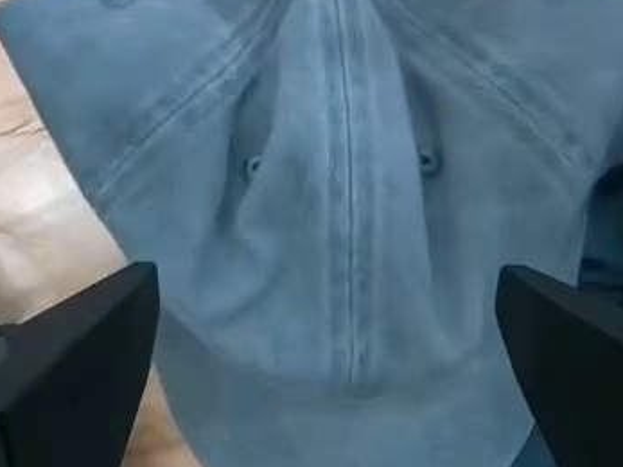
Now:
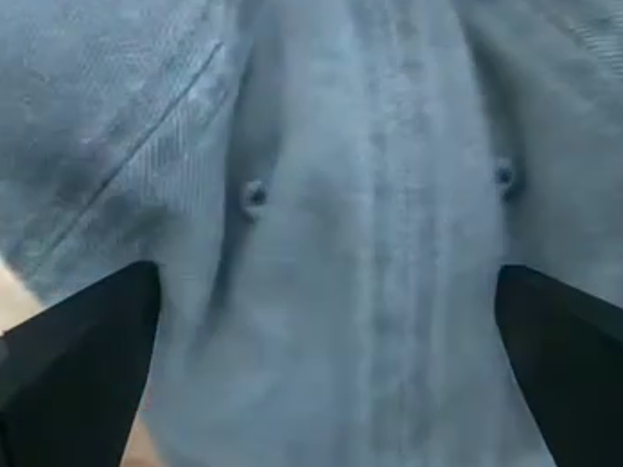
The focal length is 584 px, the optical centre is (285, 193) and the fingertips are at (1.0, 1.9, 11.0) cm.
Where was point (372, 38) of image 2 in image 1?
[335, 62]
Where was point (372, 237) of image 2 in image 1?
[328, 178]
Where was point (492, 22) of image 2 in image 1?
[419, 60]
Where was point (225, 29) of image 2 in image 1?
[239, 55]
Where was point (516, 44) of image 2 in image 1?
[433, 71]
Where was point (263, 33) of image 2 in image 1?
[267, 62]
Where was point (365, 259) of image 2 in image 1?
[324, 193]
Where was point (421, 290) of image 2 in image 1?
[362, 221]
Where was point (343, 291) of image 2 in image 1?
[309, 221]
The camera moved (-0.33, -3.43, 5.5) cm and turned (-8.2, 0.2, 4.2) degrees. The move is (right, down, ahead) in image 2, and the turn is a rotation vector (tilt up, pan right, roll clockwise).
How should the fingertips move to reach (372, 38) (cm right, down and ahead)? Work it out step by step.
Same point in image 1: (335, 62)
Lens distortion: small
Corrected for the turn = (335, 62) rotated by (8.2, -0.2, -4.2) degrees = (322, -33)
Parallax in y = -33 - 38 = -71 px
Pixels from centre = -33 - 193 = -226 px
Depth = (focal length × move down - pixels from centre × move ahead) / parallax = (584 × (-3.43) - (-226) × 5.5) / (-71) = (-2003.12 - (-1243)) / (-71) = -760.12 / (-71) = 10.7 cm
Right of the camera = (x - centre x) × depth / focal length = (372 - 285) × 10.7 / 584 = 1.6 cm
Down from the camera = (y - centre y) × depth / focal length = (38 - 193) × 10.7 / 584 = -2.8 cm
From the fingertips = (right, down, depth) - fingertips = (1.6, -2.8, 10.7) - (1.0, 1.9, 11.0) = (0.6, -4.7, -0.3) cm
Is that point where the fingertips would close? no
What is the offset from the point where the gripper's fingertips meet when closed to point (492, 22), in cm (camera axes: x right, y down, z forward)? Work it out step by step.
Same point in image 1: (419, 60)
Lens distortion: small
Corrected for the turn = (419, 60) rotated by (8.2, -0.2, -4.2) degrees = (409, -41)
Parallax in x = 409 - 492 = -83 px
Pixels from centre = 409 - 285 = 124 px
Depth = (focal length × move right - pixels from centre × move ahead) / parallax = (584 × (-0.33) - 124 × 5.5) / (-83) = (-192.72 - 682) / (-83) = -874.72 / (-83) = 10.5 cm
Right of the camera = (x - centre x) × depth / focal length = (492 - 285) × 10.5 / 584 = 3.7 cm
Down from the camera = (y - centre y) × depth / focal length = (22 - 193) × 10.5 / 584 = -3.1 cm
From the fingertips = (right, down, depth) - fingertips = (3.7, -3.1, 10.5) - (1.0, 1.9, 11.0) = (2.7, -5.0, -0.5) cm
Is that point where the fingertips would close? no
